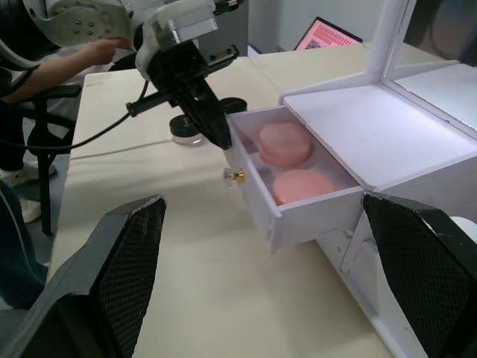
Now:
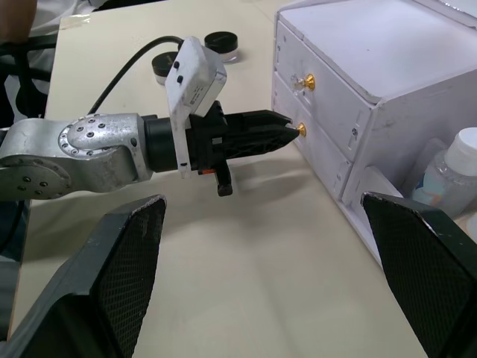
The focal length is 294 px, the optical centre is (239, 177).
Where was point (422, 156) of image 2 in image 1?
hidden
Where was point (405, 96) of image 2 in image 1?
[395, 187]
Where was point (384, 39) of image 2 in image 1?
[377, 129]
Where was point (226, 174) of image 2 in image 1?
moved
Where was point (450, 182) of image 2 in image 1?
hidden
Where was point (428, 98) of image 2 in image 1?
[414, 188]
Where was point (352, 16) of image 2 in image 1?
[350, 105]
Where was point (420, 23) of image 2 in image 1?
[407, 116]
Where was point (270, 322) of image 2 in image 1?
out of view
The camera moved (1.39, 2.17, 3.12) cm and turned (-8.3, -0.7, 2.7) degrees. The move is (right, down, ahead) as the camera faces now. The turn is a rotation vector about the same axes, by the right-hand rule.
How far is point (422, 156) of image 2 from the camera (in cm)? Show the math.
In image 1: hidden, so can't triangulate
Depth by eye ~ 23.5 cm
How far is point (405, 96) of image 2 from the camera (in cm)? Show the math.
In image 1: (395, 187)
Lens distortion: small
With the camera's turn undone = (395, 187) rotated by (8.3, 0.7, -2.7) degrees = (400, 137)
Parallax in y = 137 - 96 = 41 px
Pixels from centre = 137 - 177 = -40 px
Depth = (focal length * move down - pixels from centre * move ahead) / parallax = (294 * 2.17 - (-40) * 3.12) / 41 = (637.98 - (-124.8)) / 41 = 762.78 / 41 = 18.6 cm
